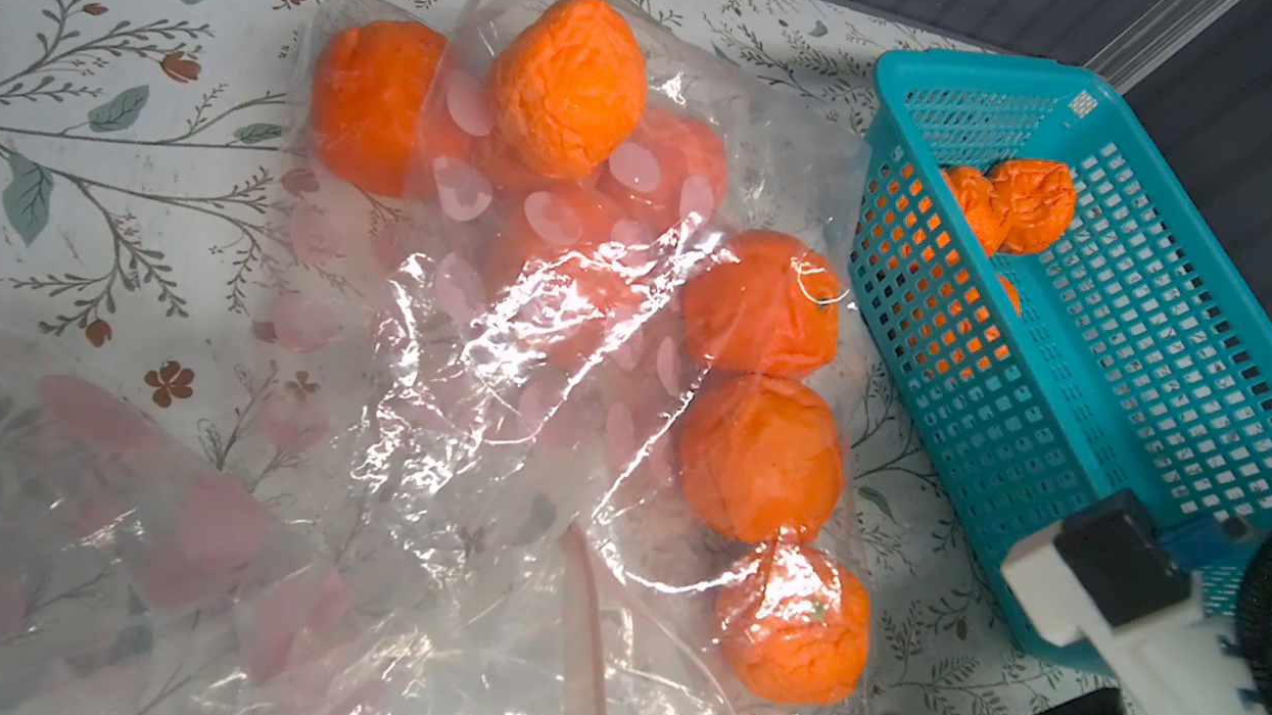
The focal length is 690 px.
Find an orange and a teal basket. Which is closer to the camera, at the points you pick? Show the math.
Orange: at (569, 75), depth ~ 25.4 cm
Teal basket: at (1141, 385), depth ~ 49.5 cm
Depths: 25.4 < 49.5
Closer: orange
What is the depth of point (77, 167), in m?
0.283
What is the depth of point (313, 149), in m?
0.329
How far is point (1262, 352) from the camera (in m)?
0.444
